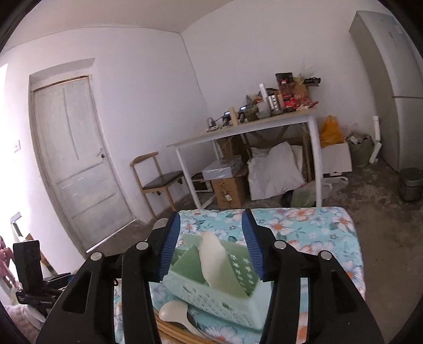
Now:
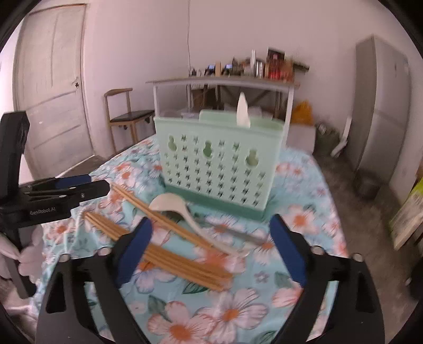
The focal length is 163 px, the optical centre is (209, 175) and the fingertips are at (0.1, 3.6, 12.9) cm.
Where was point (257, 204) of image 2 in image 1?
[252, 325]
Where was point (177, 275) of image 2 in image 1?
out of view
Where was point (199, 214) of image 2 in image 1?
[201, 325]
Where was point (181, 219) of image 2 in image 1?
[185, 328]
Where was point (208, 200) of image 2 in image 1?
[209, 313]
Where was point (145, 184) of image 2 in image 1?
[155, 291]
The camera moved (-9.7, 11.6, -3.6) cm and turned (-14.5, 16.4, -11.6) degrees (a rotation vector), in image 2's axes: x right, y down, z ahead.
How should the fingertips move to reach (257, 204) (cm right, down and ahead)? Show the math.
Match in image 1: (252, 325)
Lens distortion: large, but it mostly cancels out here
Corrected for the turn = (252, 325) rotated by (14.5, -16.4, 11.6) degrees = (180, 262)
Shift in x = 180 - 257 = -77 px
Pixels from centre = 180 - 209 = -29 px
Depth = (focal length · move right - pixels from centre · move ahead) / shift = (163 · (-9.7) - (-29) · (-3.6)) / (-77) = (-1581.1 - 104.4) / (-77) = -1685.5 / (-77) = 21.9 cm
Right of the camera ≈ 6.7 cm
Down from the camera ≈ 4.1 cm
Offset = (right, down, depth) - fingertips = (6.7, 4.1, 21.9) - (0.1, 3.6, 12.9) = (6.6, 0.5, 9.0) cm
Between the fingers? no
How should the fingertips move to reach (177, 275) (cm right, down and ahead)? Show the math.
Match in image 1: out of view, so can't triangulate
Depth by eye ≈ 15.8 cm
Right of the camera ≈ -3.6 cm
Down from the camera ≈ 11.5 cm
Offset = (right, down, depth) - fingertips = (-3.6, 11.5, 15.8) - (0.1, 3.6, 12.9) = (-3.7, 7.9, 2.9) cm
Between the fingers? no
